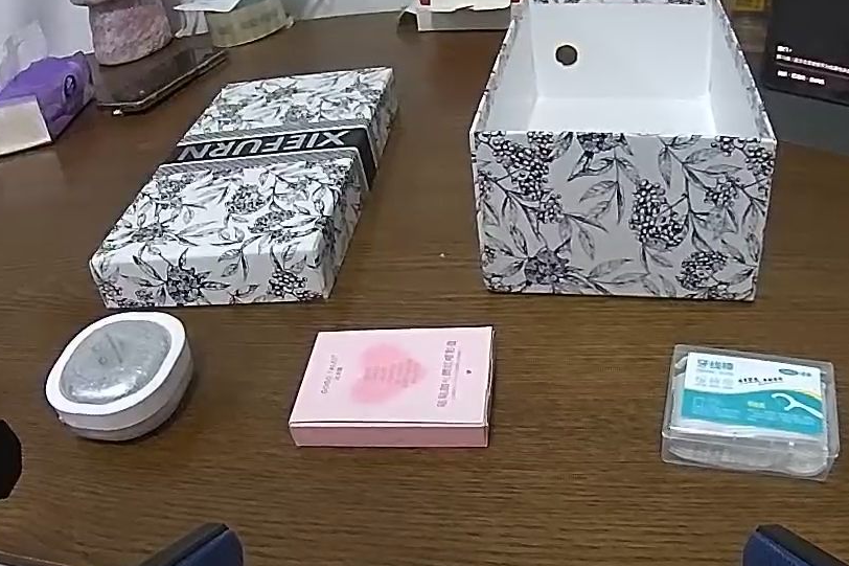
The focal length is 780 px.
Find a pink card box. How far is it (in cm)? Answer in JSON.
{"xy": [393, 387], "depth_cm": 36.6}
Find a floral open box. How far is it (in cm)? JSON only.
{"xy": [623, 209], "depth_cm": 39.1}
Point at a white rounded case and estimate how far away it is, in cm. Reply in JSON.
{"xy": [121, 377], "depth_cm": 36.6}
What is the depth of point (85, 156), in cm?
65.9
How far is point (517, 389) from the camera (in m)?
0.39
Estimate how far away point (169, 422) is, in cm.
38.4
